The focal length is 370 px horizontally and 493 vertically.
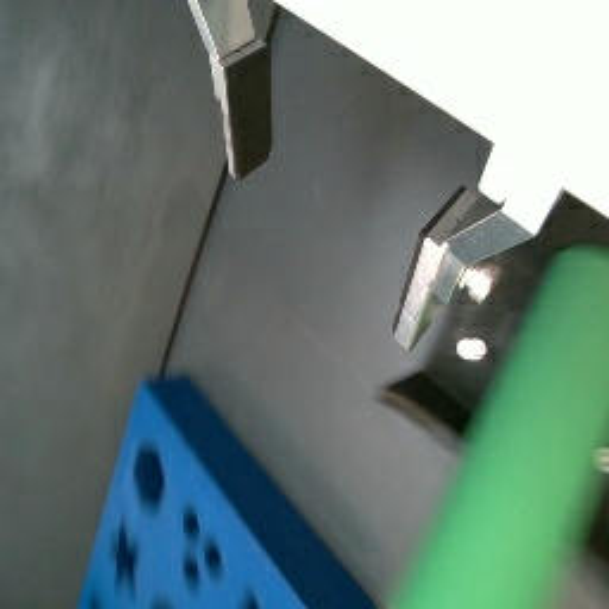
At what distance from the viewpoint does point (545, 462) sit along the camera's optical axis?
0.140 metres

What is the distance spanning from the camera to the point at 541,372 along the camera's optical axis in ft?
0.509

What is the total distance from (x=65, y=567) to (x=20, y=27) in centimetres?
40.7

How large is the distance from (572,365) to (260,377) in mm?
217

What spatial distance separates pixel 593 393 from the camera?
0.148m

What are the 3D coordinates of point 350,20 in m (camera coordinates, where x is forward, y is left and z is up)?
(0.083, -0.012, 0.048)

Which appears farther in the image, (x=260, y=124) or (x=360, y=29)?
(x=260, y=124)

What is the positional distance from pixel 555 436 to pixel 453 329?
87 millimetres

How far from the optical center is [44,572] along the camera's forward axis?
1.357 feet

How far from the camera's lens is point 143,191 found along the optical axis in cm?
32.0

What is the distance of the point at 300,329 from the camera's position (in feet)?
0.957

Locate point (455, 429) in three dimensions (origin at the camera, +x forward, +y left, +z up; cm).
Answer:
(18.4, -7.8, -4.5)

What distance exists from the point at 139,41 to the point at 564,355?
0.320m

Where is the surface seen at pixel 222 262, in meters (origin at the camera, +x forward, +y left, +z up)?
(0.336, 0.068, 0.030)

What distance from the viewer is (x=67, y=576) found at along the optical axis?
422 mm

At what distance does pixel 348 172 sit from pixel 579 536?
0.205 metres

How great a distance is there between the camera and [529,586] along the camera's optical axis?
0.422ft

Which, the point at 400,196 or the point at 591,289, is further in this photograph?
the point at 400,196

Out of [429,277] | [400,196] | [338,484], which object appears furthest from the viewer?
[338,484]

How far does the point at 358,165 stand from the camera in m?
0.268

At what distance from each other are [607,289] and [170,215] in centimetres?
30.6

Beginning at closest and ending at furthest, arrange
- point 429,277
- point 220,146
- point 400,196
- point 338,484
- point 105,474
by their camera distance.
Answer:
point 429,277 → point 400,196 → point 338,484 → point 220,146 → point 105,474

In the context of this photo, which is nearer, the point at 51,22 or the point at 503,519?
the point at 503,519
